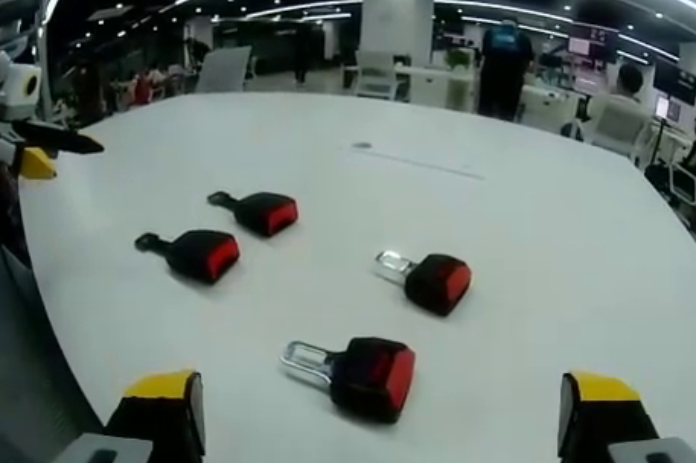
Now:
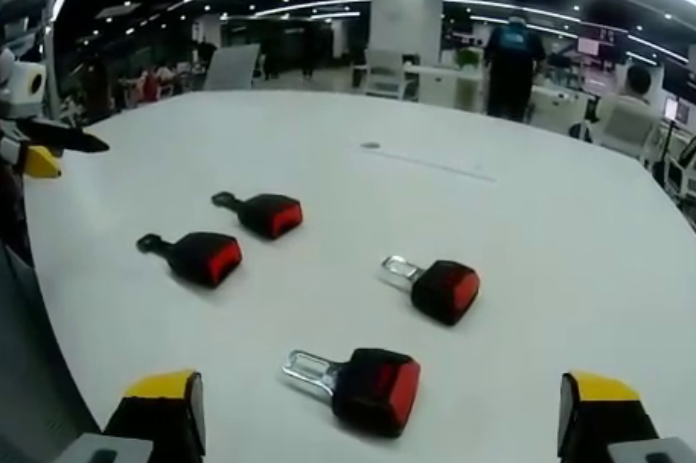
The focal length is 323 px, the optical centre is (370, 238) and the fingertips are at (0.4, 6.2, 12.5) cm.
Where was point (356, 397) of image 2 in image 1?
[353, 384]
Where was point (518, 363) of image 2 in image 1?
[511, 352]
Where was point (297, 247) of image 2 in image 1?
[293, 244]
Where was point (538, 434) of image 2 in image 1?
[536, 422]
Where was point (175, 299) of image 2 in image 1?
[173, 295]
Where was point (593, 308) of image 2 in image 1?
[584, 302]
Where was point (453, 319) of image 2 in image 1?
[446, 309]
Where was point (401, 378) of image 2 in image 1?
[396, 365]
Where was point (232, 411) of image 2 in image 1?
[232, 402]
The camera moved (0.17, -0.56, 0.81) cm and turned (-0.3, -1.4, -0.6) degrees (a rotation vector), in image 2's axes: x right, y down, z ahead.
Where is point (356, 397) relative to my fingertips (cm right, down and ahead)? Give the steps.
Same point in image 1: (353, 384)
Lens distortion: too large to triangulate
Depth by eye ≈ 16.9 cm
Right of the camera ≈ -0.8 cm
Down from the camera ≈ 9.2 cm
Offset = (right, down, depth) - fingertips = (-0.8, 9.2, 16.9) - (0.4, 6.2, 12.5) = (-1.2, 3.0, 4.4) cm
Between the fingers? no
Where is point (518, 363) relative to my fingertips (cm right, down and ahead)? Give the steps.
Same point in image 1: (511, 352)
Lens distortion: too large to triangulate
Depth by eye ≈ 21.1 cm
Right of the camera ≈ 11.2 cm
Down from the camera ≈ 9.4 cm
Offset = (right, down, depth) - fingertips = (11.2, 9.4, 21.1) - (0.4, 6.2, 12.5) = (10.8, 3.2, 8.6) cm
Between the fingers? no
